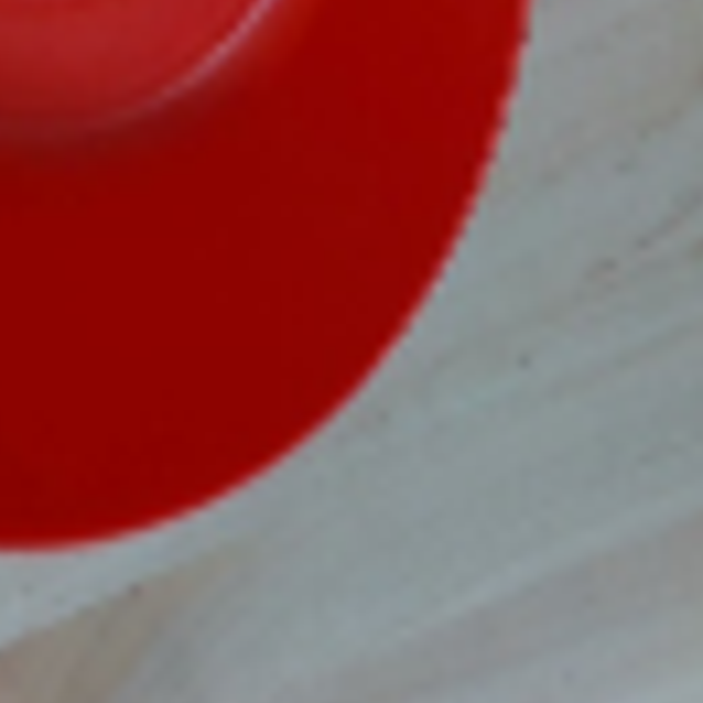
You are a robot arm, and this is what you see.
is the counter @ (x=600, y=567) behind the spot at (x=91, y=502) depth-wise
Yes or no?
Yes
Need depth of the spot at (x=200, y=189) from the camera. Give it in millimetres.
192 millimetres
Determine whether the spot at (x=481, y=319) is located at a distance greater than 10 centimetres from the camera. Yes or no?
Yes
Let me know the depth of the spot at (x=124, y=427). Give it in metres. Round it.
0.18 metres
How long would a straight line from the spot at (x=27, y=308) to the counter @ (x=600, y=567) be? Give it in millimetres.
136 millimetres
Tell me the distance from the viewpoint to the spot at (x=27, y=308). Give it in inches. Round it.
7 inches
